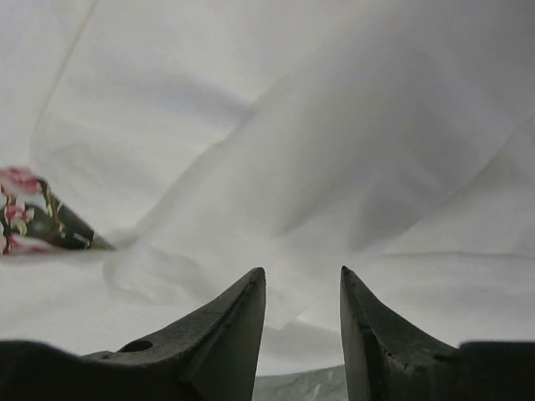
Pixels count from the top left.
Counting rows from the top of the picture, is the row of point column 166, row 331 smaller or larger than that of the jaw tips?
larger
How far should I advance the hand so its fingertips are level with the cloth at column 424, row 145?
4.3 cm
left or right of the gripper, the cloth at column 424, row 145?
right
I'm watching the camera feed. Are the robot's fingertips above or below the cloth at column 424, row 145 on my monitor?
below
